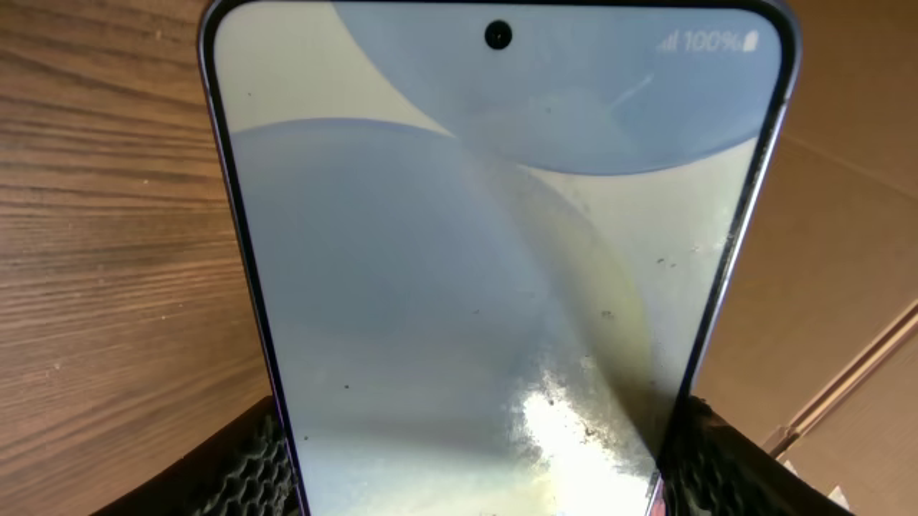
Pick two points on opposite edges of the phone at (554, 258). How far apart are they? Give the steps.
True span ≈ 7.7 cm
Endpoints: (244, 258), (733, 258)
Span in pixels = 733 - 244 = 489 px
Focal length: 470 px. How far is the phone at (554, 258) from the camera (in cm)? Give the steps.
Depth = focal length * true span / span in pixels = 470 * 7.7 / 489 = 7.4 cm
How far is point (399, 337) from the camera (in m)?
0.081
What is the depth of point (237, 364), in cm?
28.9
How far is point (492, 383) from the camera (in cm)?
8.5
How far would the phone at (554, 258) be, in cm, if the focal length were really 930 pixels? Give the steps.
Depth = focal length * true span / span in pixels = 930 * 7.7 / 489 = 14.6 cm
